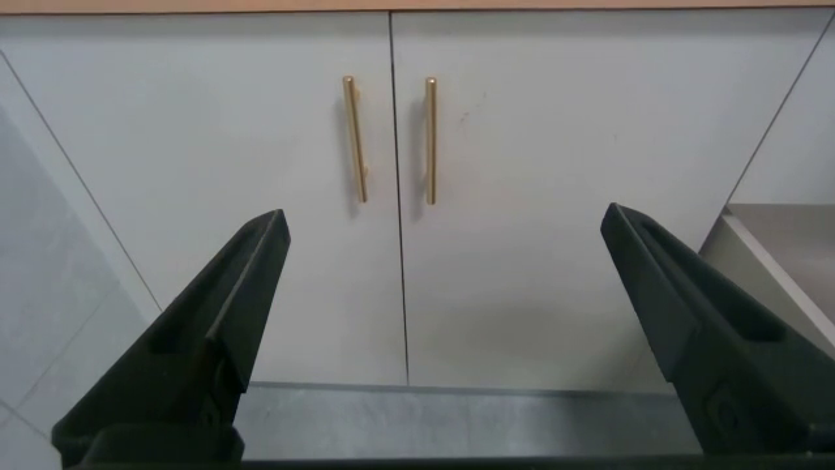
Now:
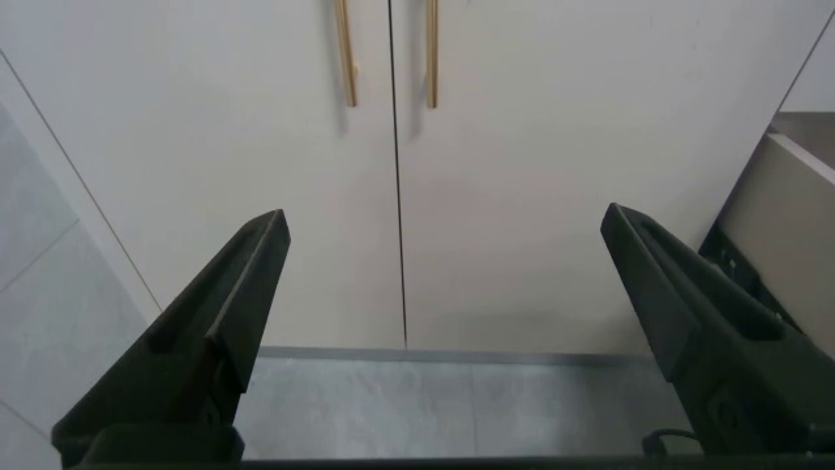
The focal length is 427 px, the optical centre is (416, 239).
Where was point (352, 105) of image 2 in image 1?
[363, 200]
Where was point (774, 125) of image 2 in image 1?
[728, 207]
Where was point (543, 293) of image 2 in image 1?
[532, 340]
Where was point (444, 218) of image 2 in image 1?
[442, 281]
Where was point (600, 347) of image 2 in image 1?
[586, 384]
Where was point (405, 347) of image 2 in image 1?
[407, 383]
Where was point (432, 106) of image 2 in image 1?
[431, 202]
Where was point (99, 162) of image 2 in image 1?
[140, 236]
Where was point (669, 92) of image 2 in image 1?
[639, 185]
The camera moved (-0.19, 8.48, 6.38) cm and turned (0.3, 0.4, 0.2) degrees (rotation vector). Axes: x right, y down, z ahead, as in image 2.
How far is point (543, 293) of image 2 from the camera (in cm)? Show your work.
In image 1: (532, 340)
Lens distortion: small
Without the rotation = (532, 340) rotated by (-0.3, -0.4, -0.2) degrees = (529, 342)
Disparity in y = 342 - 293 = 49 px
Pixels from centre = 342 - 239 = 103 px
Depth = (focal length * move down - pixels from centre * move ahead) / disparity = (427 * 8.48 - 103 * 6.38) / 49 = (3620.96 - 657.14) / 49 = 2963.82 / 49 = 60.5 cm
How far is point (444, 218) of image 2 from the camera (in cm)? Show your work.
In image 1: (442, 281)
Lens distortion: small
Without the rotation = (442, 281) rotated by (-0.3, -0.4, -0.2) degrees = (439, 283)
Disparity in y = 283 - 218 = 65 px
Pixels from centre = 283 - 239 = 44 px
Depth = (focal length * move down - pixels from centre * move ahead) / disparity = (427 * 8.48 - 44 * 6.38) / 65 = (3620.96 - 280.72) / 65 = 3340.24 / 65 = 51.4 cm
